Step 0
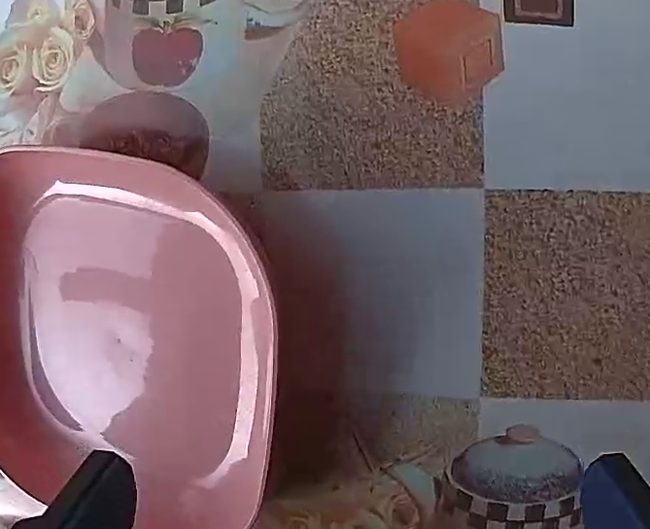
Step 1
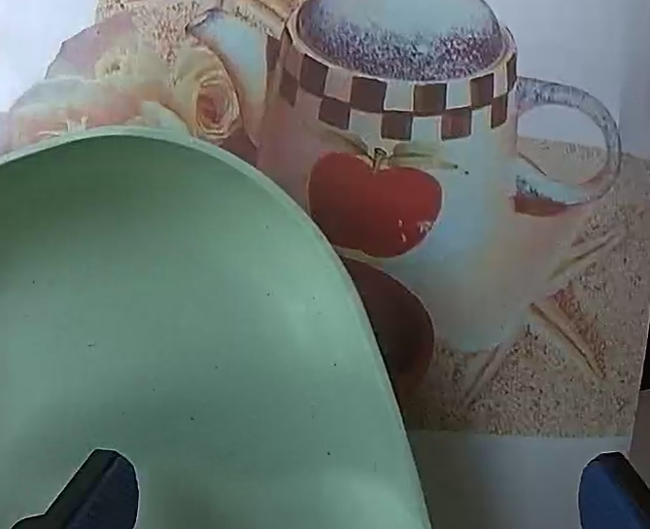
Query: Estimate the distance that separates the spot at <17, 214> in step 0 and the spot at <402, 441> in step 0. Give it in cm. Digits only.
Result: 16.3
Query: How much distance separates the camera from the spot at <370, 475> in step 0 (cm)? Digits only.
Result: 19.1
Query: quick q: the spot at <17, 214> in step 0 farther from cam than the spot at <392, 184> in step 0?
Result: yes
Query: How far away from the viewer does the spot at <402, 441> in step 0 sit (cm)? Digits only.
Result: 18.5
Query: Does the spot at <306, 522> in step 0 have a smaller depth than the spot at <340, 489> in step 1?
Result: no
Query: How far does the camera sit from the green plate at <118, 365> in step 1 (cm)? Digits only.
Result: 13.2
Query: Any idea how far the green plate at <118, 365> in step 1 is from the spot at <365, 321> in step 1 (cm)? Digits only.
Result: 6.0
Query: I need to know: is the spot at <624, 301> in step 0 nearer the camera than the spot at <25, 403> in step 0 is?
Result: yes
